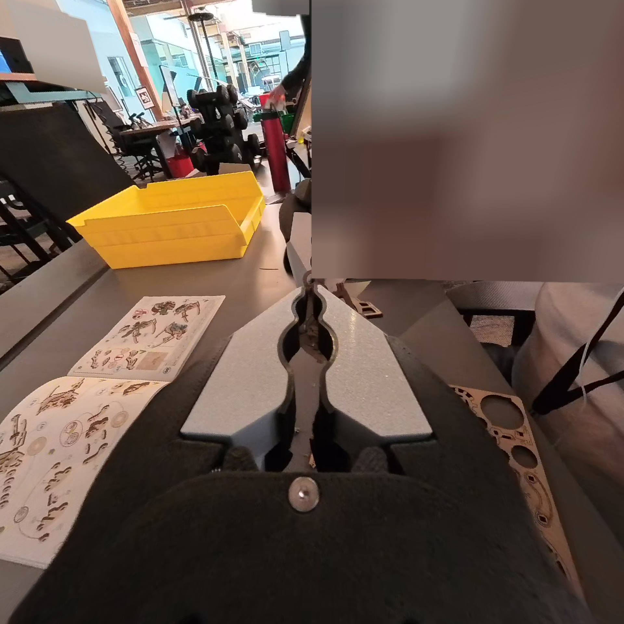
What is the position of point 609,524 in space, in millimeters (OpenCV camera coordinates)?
(260, 186, 229)

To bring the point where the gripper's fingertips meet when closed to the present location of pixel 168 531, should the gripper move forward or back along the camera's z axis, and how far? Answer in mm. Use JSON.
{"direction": "back", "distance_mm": 107}

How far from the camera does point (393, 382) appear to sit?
78mm

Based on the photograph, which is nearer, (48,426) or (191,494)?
(191,494)

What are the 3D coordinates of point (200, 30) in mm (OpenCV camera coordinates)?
(-2039, -5138, 4782)

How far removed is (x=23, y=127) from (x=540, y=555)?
1260 mm

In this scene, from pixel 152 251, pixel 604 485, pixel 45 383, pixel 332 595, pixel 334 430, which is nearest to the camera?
pixel 332 595

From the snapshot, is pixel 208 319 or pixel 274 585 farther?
pixel 208 319

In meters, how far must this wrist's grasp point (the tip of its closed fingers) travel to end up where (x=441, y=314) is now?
0.232

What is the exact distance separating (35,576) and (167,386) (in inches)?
9.14

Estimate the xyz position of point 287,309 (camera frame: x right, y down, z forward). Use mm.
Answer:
(-10, -1, 112)

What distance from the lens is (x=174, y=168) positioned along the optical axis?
402.3 centimetres

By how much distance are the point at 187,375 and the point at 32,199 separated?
1018mm

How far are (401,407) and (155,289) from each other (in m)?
0.467

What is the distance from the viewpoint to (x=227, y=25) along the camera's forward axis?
4.562m

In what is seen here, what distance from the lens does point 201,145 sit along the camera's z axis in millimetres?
4249

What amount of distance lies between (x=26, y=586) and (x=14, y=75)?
2527mm

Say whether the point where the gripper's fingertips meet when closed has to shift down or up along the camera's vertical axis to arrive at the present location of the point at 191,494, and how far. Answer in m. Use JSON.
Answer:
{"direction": "down", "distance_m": 0.049}

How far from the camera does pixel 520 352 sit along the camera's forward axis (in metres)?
0.371

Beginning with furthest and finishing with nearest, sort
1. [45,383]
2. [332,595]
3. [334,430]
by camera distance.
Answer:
[45,383] > [334,430] > [332,595]

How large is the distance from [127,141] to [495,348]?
4992mm

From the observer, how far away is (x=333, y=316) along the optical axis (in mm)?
108

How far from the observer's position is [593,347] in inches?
8.74

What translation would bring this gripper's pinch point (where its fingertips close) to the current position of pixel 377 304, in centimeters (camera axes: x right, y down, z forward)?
(8.8, 0.4, 19.7)

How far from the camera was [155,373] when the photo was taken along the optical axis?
297 mm

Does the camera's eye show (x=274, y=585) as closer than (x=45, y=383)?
Yes

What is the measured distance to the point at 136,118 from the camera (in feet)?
11.435
